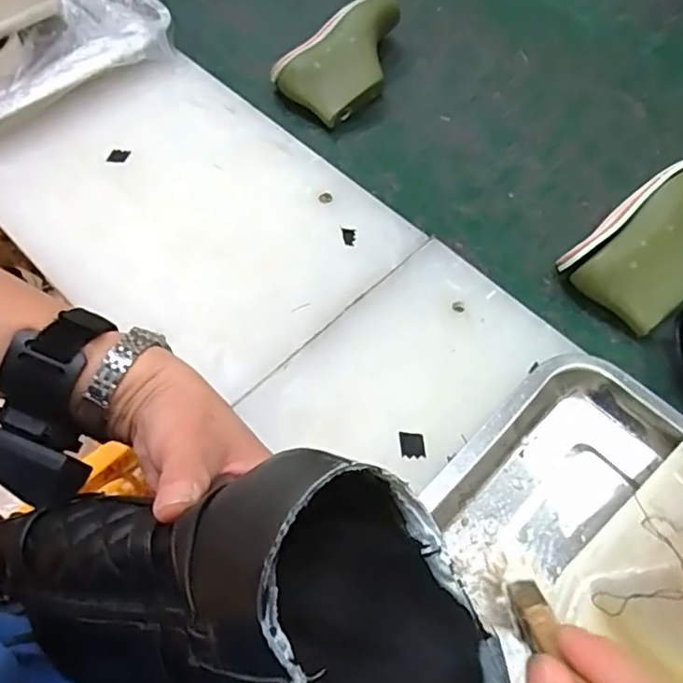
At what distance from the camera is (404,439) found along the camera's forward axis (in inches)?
16.07

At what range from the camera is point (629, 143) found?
0.604 m

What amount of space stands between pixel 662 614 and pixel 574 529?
152mm

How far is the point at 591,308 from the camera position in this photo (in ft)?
1.676

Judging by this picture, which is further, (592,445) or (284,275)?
(284,275)

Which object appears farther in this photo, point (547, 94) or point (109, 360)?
point (547, 94)

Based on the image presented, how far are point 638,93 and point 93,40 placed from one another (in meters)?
0.551

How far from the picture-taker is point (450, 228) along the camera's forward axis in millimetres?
547

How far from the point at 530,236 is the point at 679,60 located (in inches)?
12.59

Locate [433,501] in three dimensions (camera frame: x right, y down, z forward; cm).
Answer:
(5.7, 9.9, 37.0)

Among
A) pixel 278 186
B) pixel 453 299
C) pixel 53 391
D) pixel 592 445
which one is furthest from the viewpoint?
pixel 278 186

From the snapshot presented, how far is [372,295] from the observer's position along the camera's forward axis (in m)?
0.466

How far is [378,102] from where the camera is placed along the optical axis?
62.6cm

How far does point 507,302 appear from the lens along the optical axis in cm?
46.3

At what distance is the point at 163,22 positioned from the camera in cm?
57.9

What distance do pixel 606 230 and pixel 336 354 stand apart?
25.8 cm

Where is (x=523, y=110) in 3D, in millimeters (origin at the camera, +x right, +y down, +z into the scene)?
(190, -241, 618)

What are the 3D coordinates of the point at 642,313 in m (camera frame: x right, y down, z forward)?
(0.243, -0.023, 0.483)

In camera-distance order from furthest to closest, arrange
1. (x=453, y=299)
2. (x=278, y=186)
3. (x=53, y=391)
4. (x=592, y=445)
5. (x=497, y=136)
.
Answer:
1. (x=497, y=136)
2. (x=278, y=186)
3. (x=453, y=299)
4. (x=592, y=445)
5. (x=53, y=391)

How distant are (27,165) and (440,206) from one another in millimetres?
373

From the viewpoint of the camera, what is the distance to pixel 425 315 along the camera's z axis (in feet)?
1.497

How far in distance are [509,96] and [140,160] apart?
1.260 feet

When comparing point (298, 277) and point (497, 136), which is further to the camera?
point (497, 136)
